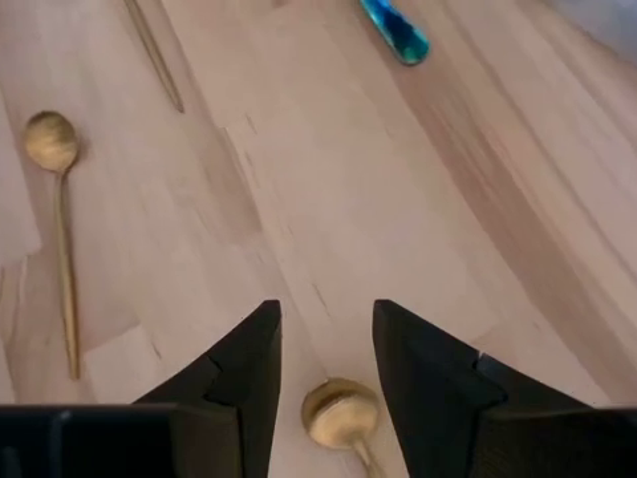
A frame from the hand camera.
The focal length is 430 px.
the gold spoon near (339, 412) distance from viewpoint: 0.212 metres
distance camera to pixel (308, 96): 0.273 metres
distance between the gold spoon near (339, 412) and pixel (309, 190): 0.125 metres
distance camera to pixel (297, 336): 0.239 metres
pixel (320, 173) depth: 0.260 metres
